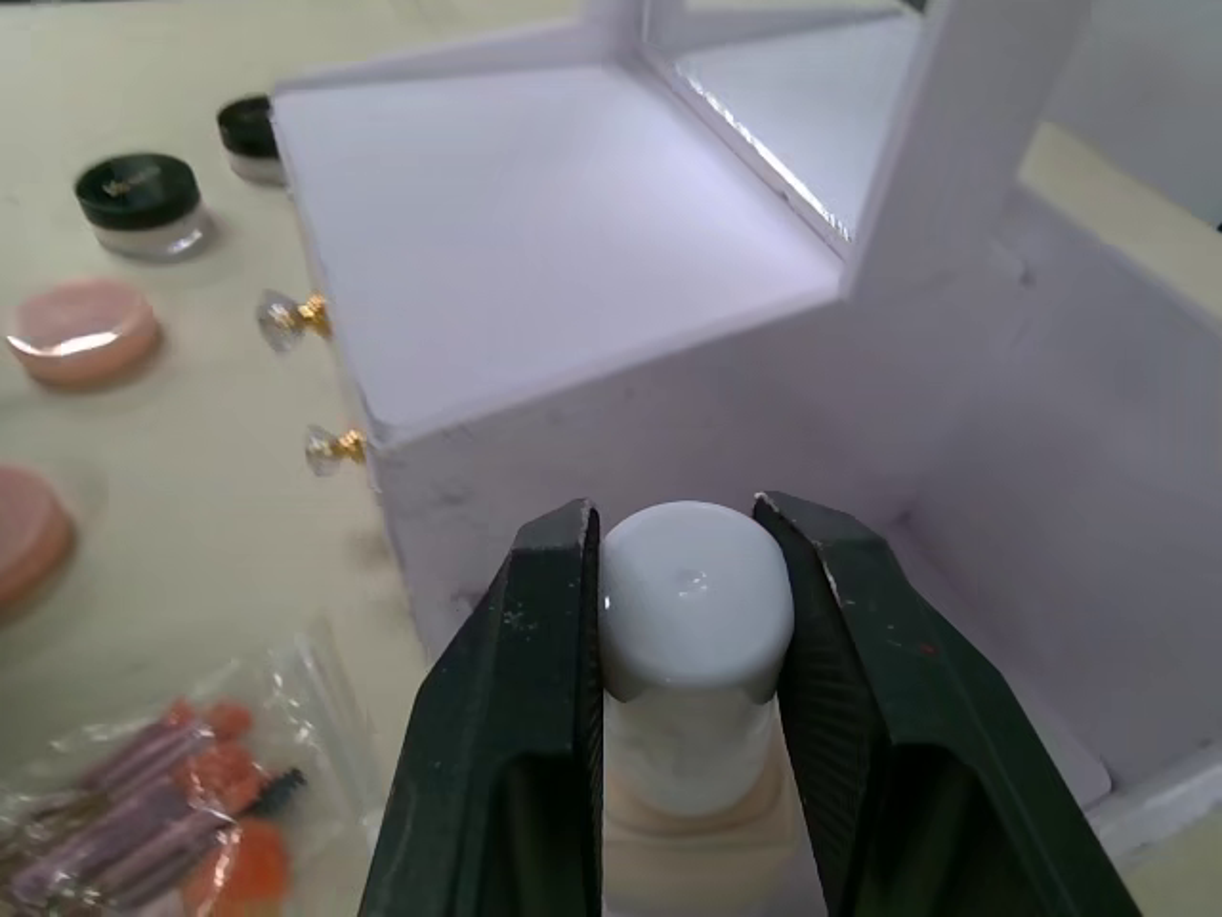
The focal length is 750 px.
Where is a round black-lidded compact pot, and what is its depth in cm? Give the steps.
Position in the image: (142, 201)
Edge pixels: (91, 226), (197, 188)
Apparent span = √((197 − 91)² + (226 − 188)²) = 113 px
Actual span ≈ 5.1 cm
Distance = focal length × actual span / apparent span = 750 × 5.1 / 113 = 33.8 cm
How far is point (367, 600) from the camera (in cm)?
25.1
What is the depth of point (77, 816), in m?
0.200
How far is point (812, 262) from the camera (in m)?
0.185
